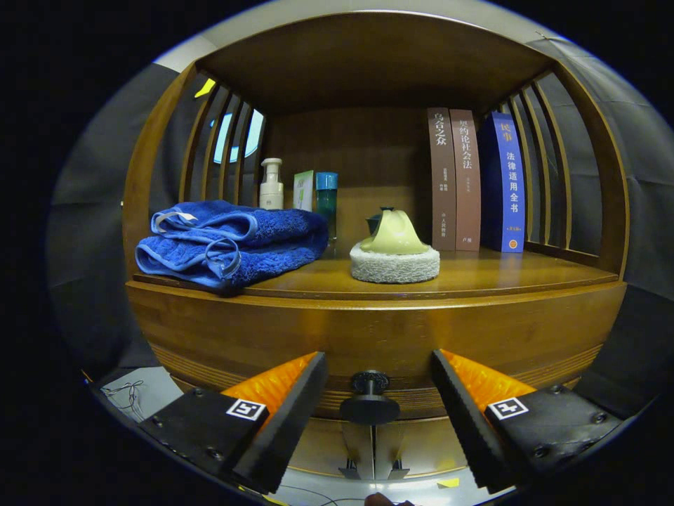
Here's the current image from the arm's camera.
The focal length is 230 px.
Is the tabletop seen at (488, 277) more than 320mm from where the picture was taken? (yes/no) No.
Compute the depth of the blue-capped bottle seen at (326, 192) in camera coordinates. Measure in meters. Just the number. 0.374
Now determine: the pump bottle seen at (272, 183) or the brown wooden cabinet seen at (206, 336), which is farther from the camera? pump bottle
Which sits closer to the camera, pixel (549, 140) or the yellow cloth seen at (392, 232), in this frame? yellow cloth seen at (392, 232)
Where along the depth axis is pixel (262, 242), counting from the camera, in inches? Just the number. 7.1
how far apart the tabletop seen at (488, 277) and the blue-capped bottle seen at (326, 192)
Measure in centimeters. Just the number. 29.6
